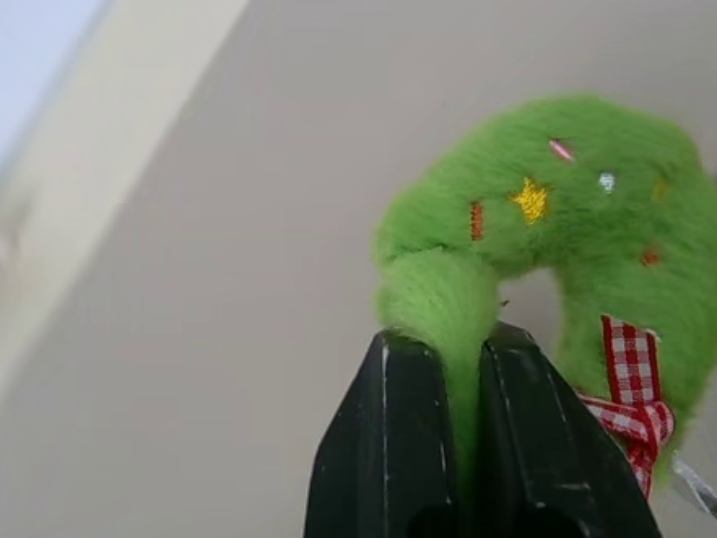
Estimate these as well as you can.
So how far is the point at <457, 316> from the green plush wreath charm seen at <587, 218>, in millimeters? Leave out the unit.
30
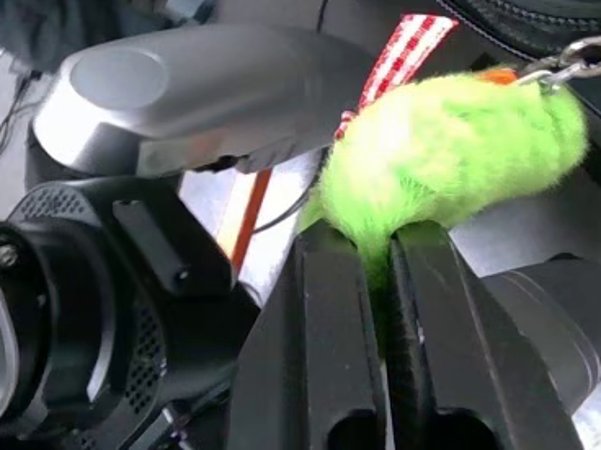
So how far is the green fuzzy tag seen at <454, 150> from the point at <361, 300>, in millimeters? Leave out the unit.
24
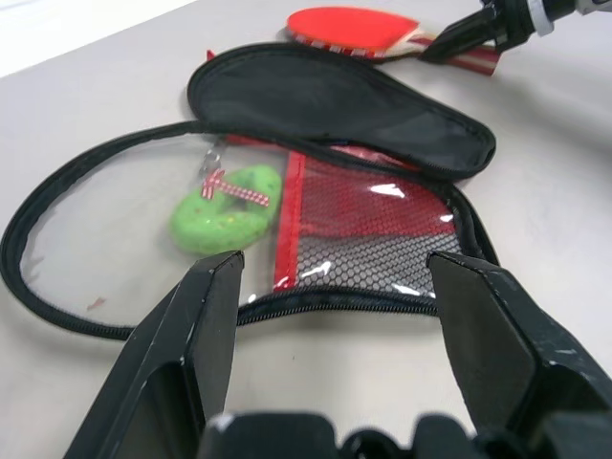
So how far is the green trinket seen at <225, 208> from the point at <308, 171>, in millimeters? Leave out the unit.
58
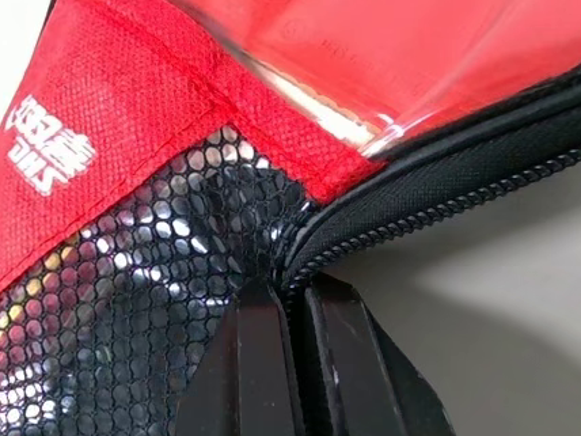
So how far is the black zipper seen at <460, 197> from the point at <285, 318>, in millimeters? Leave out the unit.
32
